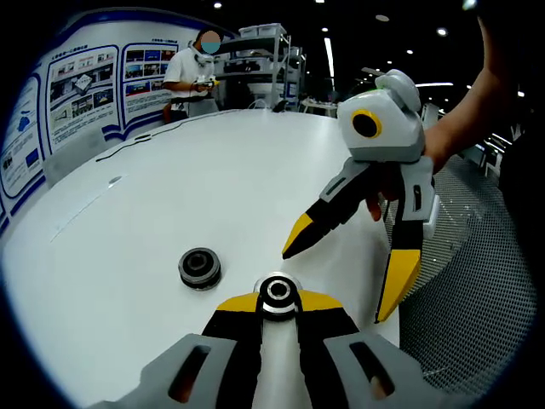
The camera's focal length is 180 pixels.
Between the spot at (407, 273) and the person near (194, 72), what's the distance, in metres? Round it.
about 1.69 metres
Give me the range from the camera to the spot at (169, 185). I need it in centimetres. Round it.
about 31 centimetres
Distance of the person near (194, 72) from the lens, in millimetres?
about 1044 millimetres
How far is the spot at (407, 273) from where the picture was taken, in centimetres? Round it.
about 9 centimetres
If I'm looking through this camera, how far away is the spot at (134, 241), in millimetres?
about 185 millimetres
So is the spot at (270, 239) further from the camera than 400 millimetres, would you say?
no
